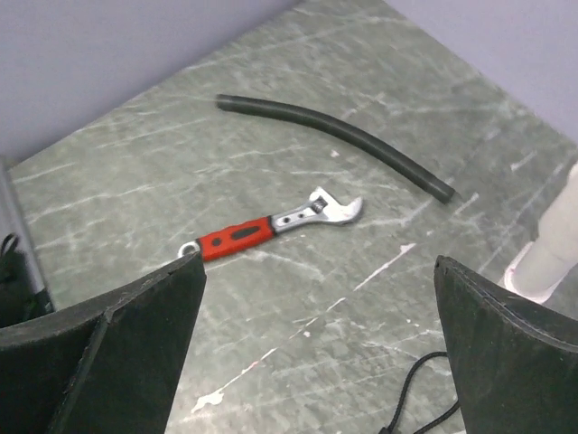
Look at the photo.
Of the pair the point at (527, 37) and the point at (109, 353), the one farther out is the point at (527, 37).
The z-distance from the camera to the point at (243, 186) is 58.4 cm.
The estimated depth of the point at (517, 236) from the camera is 46.6 cm.
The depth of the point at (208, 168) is 61.2 cm.
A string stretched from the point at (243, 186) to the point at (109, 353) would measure 49.9 cm.
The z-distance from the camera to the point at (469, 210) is 49.5 cm.
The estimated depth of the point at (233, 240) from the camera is 53.0 cm.
